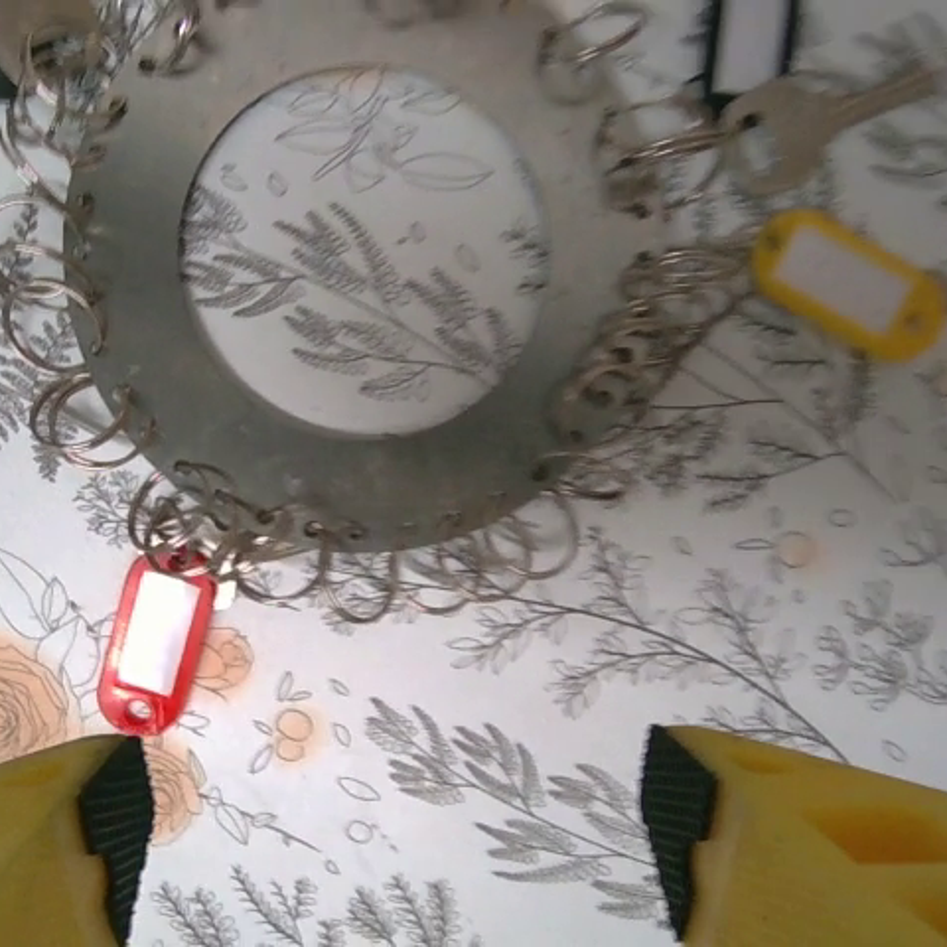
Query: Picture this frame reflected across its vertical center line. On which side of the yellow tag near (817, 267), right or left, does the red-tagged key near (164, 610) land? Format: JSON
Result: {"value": "right"}
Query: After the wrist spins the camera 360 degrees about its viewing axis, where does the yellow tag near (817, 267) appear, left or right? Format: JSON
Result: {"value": "right"}
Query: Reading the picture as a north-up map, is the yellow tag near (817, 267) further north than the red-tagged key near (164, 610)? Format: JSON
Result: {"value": "yes"}
